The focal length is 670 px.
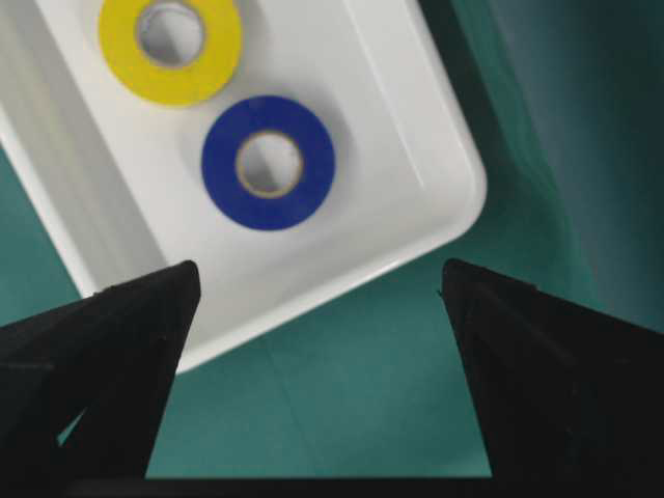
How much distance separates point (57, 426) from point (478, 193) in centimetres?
31.1

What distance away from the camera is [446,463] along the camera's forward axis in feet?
1.45

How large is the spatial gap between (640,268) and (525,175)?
104mm

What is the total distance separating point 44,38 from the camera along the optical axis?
36.5cm

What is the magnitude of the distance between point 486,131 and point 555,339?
1.110 feet

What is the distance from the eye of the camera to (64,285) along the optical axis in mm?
384

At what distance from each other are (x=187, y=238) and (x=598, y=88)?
0.889 ft

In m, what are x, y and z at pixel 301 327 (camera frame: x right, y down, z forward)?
(-0.017, 0.042, 0.412)

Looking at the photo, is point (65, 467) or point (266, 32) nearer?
point (65, 467)

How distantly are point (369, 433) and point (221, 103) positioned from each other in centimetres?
22.2

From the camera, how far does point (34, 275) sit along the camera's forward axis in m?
0.38

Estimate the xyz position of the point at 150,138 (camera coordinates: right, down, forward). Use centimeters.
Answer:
(-10.0, -6.8, 38.2)

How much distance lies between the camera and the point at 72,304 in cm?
11.9

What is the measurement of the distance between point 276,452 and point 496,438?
1.038 feet

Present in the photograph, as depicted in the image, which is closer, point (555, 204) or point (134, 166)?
point (134, 166)

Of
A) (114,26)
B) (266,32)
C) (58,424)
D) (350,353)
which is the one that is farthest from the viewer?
(350,353)

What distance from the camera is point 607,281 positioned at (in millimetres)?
445

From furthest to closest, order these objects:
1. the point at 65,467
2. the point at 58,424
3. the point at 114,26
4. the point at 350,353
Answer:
1. the point at 350,353
2. the point at 114,26
3. the point at 65,467
4. the point at 58,424

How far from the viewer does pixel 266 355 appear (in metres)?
0.41

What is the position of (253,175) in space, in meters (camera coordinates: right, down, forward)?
(-0.043, -0.048, 0.389)

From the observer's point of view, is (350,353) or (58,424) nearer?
(58,424)

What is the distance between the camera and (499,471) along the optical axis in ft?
0.39

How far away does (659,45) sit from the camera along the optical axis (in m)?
0.42
